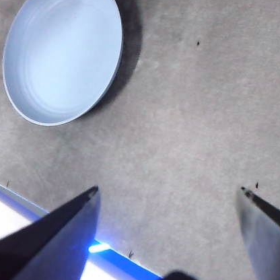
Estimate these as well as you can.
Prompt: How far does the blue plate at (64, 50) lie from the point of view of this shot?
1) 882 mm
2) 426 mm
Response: 2

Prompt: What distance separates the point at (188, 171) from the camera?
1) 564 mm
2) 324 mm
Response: 2

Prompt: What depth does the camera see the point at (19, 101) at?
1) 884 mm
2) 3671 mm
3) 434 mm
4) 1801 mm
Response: 3

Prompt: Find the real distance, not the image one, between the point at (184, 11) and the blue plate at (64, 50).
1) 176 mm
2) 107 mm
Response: 1

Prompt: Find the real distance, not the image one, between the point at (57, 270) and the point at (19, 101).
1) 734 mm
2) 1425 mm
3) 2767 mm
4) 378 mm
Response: 4

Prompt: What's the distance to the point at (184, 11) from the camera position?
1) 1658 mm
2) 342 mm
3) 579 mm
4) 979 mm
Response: 2

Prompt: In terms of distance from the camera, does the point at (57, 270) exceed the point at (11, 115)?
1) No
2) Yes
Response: 1

